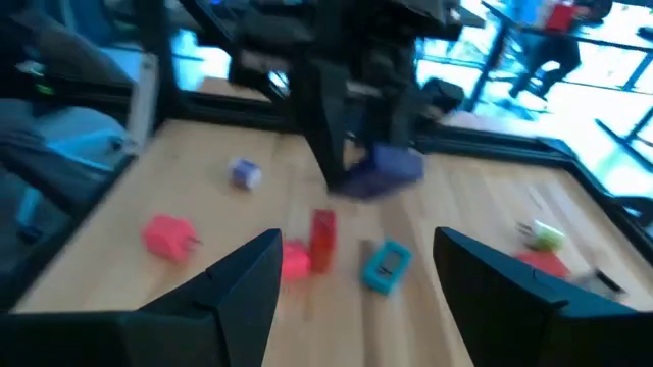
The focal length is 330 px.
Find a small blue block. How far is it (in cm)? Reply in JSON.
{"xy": [384, 270], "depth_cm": 36.7}
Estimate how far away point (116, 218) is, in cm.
38.4
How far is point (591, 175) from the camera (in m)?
0.581
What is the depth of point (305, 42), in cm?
21.3
